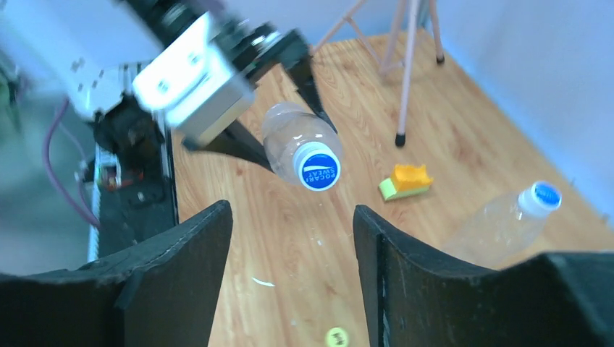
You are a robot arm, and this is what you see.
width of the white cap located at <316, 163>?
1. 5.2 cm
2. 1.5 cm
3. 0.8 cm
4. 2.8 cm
4
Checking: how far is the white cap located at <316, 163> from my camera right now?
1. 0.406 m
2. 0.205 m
2
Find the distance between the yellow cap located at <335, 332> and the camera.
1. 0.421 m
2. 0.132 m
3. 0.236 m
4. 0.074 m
1
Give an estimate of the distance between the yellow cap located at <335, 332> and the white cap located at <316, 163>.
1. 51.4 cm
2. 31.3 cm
2
